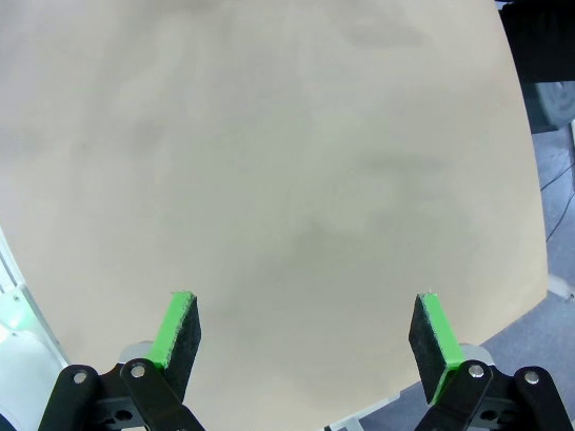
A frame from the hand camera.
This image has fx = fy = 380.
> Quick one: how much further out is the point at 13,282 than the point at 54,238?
Roughly 4.4 in farther from the camera.
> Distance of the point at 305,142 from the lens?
The point at 305,142 sits about 13.8 in away.
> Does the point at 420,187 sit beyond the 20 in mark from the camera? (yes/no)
no
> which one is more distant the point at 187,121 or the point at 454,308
Farther: the point at 454,308
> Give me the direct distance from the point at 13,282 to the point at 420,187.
I'd say 21.4 in.
